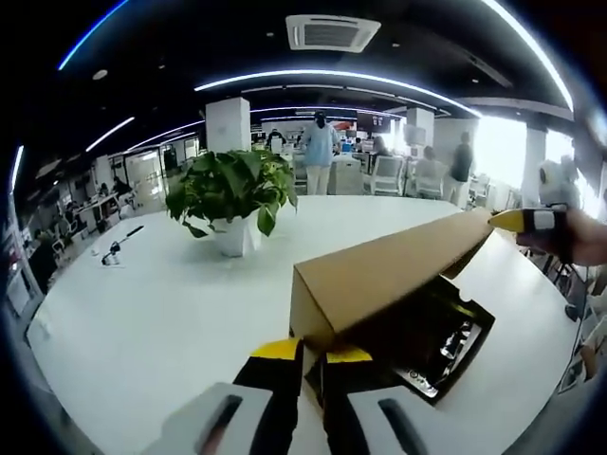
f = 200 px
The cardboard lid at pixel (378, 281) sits 3.9 inches from the camera.
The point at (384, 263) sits 4.3 inches from the camera.
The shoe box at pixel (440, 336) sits 8.9 inches from the camera.
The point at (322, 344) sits 3.4 inches from the camera.
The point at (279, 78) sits 122.9 inches from the camera.
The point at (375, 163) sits 90.2 inches from the camera.
